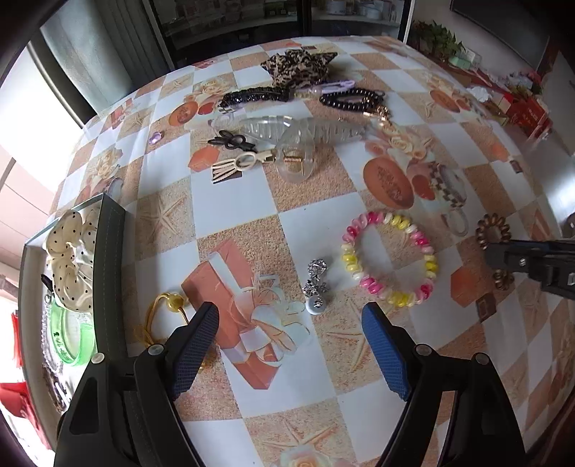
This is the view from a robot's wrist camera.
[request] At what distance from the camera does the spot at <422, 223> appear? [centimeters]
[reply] 15.0
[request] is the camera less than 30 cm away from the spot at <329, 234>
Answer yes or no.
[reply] yes
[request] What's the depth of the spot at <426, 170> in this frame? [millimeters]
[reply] 167
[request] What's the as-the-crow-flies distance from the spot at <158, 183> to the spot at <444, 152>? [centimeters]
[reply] 28.6
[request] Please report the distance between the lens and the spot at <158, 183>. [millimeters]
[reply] 179
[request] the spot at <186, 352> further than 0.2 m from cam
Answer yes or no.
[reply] no
